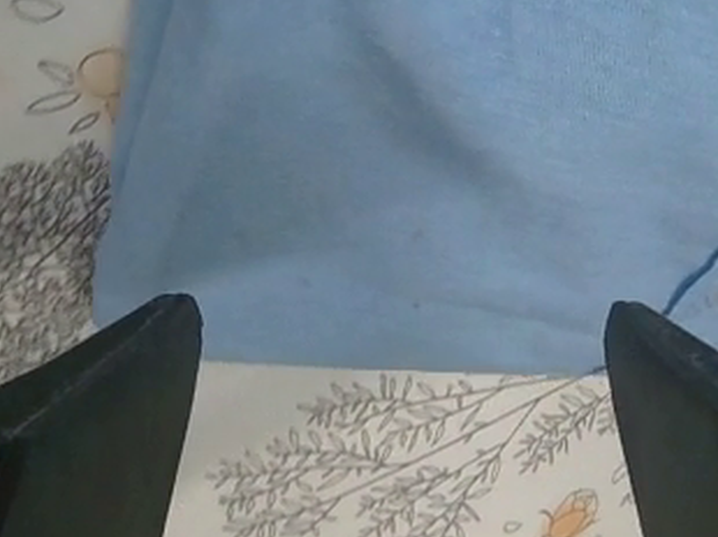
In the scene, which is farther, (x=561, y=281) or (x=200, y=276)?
(x=561, y=281)

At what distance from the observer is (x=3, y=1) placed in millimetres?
169

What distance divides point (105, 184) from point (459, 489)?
134 millimetres

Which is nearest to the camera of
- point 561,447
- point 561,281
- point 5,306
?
point 5,306

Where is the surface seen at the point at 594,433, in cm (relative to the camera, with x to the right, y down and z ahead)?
(7.1, 4.9, 27.2)

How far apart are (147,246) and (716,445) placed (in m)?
0.130

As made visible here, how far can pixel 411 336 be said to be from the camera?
0.230 meters

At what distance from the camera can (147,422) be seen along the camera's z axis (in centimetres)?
12.6

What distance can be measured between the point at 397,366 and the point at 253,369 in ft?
0.124

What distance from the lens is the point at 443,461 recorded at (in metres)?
0.254

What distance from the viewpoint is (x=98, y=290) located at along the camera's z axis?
197 mm

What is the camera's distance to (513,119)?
0.200 meters

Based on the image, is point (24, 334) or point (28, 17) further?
point (24, 334)

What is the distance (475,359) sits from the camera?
0.795 ft

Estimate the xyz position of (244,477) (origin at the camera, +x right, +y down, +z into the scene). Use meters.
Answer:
(-0.028, 0.052, 0.233)

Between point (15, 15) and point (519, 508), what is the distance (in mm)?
193

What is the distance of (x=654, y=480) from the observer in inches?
4.80

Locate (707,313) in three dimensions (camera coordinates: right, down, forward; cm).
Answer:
(10.1, 1.3, 25.8)

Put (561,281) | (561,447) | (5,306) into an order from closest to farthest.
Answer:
(5,306) < (561,281) < (561,447)

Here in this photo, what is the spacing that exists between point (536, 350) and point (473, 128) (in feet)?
0.248

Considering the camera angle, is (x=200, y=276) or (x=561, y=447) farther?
(x=561, y=447)

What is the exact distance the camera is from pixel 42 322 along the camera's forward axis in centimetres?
19.8

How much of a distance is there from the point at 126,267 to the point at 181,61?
0.046 m
